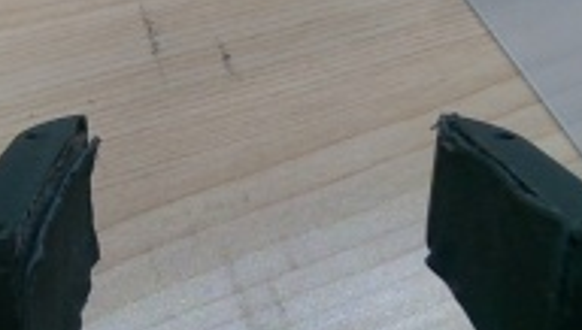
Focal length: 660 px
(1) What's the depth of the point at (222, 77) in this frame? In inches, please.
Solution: 8.1 in.
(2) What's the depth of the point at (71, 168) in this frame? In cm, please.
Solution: 8.6 cm.
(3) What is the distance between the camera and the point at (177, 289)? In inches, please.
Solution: 6.8 in.
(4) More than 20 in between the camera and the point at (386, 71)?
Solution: No.
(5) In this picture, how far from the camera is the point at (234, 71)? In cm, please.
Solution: 20.6 cm.
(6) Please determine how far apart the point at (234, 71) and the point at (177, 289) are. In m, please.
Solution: 0.072 m.
